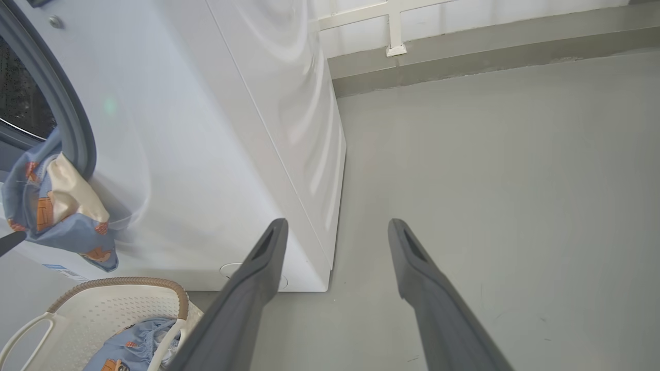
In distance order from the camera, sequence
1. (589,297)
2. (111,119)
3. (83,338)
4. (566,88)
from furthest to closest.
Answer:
(566,88)
(83,338)
(589,297)
(111,119)

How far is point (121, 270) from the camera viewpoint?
1.414 ft

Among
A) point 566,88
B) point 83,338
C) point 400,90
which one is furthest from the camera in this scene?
point 400,90

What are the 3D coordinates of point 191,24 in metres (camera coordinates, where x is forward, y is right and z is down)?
(0.160, -0.088, -0.103)

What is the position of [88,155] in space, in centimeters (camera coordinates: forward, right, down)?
(25.6, -24.9, -3.1)

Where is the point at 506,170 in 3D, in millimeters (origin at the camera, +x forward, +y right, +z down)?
(510, 361, -29)

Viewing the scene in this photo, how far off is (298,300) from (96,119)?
1.198ft

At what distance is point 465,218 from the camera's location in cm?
45.9

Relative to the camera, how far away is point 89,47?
6.53 inches

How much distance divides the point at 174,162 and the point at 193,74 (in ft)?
0.30

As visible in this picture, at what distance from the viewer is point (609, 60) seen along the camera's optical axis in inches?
27.25

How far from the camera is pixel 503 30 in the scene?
83.7 cm

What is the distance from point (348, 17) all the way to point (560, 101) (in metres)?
0.64

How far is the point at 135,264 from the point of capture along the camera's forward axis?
16.06 inches

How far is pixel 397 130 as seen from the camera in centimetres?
69.9

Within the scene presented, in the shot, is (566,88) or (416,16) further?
(416,16)

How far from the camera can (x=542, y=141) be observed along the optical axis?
0.54 metres

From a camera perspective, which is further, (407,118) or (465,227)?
(407,118)

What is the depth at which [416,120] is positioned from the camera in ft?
2.33

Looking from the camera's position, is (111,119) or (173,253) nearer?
(111,119)

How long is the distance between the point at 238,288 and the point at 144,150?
209mm

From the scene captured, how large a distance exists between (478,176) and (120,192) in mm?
595

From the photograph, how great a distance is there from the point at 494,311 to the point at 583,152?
0.40 metres
